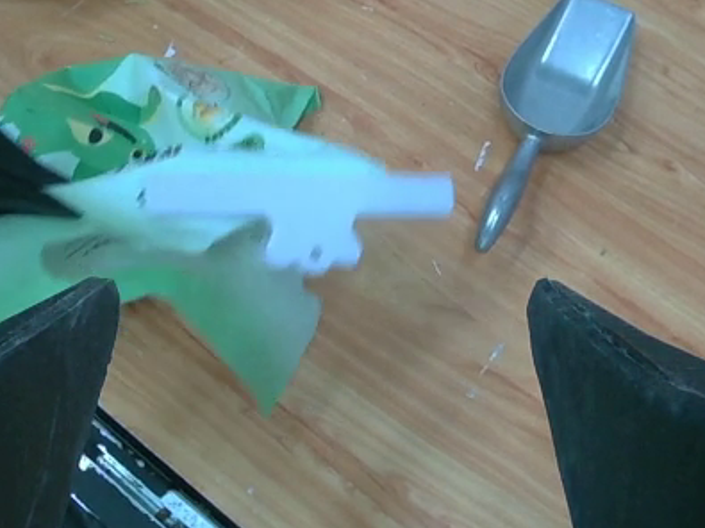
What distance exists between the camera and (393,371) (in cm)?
44.8

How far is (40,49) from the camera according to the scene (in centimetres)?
53.1

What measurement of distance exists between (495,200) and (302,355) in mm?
157

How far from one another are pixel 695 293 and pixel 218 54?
386mm

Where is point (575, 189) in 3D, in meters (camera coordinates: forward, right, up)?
(0.491, 0.159, 0.053)

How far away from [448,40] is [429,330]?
233 millimetres

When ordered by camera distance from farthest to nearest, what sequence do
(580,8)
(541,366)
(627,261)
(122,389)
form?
(580,8), (627,261), (122,389), (541,366)

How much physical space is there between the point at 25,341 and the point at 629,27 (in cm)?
50.4

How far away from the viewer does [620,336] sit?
4.39 inches

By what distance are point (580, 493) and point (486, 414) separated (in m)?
0.325

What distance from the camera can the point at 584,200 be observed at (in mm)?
488

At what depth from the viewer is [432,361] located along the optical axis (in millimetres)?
451

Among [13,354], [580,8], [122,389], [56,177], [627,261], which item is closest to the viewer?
[13,354]

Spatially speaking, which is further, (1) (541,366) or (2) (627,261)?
(2) (627,261)

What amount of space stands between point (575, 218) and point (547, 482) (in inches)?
6.96

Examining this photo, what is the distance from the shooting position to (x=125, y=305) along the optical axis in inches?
18.19

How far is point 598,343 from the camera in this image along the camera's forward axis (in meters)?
0.112

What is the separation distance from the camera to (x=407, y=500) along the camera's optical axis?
42.3 centimetres

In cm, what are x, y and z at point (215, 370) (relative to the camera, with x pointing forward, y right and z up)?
(44.8, -8.7, -6.7)

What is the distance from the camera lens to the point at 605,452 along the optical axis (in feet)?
0.365

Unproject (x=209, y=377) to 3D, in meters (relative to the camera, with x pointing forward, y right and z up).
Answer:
(0.447, -0.090, -0.071)

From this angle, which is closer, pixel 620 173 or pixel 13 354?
pixel 13 354

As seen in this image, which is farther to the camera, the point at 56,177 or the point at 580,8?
the point at 580,8
